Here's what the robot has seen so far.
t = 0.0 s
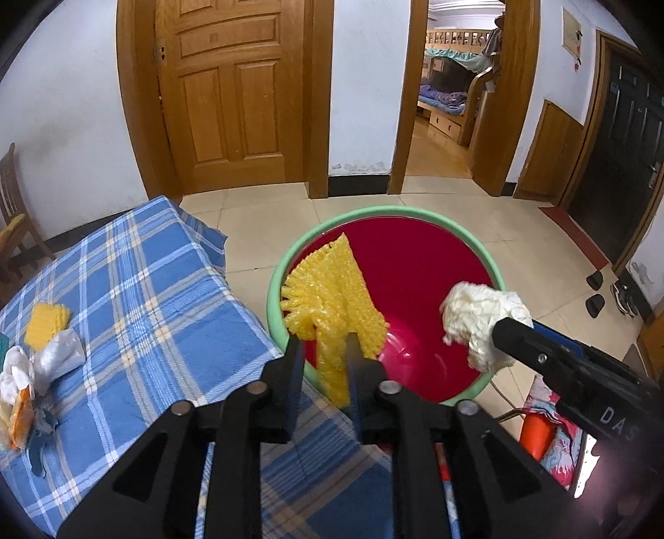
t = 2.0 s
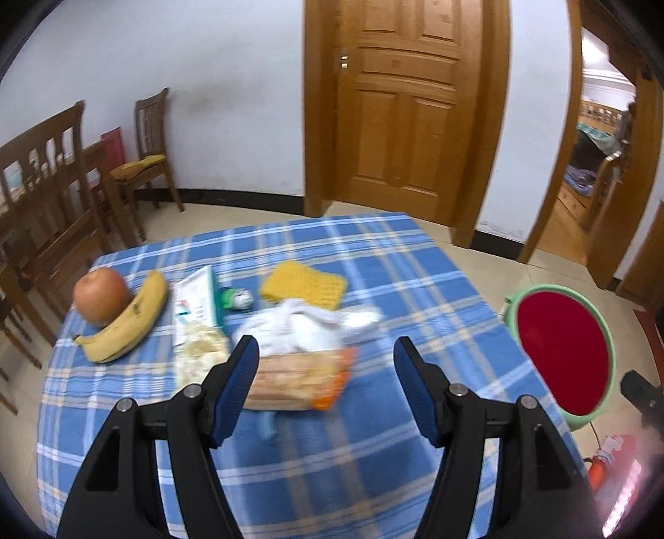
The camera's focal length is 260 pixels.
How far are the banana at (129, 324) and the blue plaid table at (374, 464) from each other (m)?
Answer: About 0.249 m apart.
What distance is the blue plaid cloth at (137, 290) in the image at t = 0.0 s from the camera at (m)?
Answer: Approximately 0.188 m.
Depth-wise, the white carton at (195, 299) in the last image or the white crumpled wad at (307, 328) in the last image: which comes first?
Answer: It looks like the white crumpled wad is nearer.
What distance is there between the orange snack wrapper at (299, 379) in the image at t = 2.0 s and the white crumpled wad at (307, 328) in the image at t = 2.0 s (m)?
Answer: 0.044 m or so.
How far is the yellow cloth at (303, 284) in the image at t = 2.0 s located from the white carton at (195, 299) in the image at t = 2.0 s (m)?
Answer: Around 0.113 m, point to point.
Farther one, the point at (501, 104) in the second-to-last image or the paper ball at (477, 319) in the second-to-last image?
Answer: Farther: the point at (501, 104) in the second-to-last image
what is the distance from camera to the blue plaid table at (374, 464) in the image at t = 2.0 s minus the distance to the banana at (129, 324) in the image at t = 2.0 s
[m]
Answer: Something like -0.047 m.
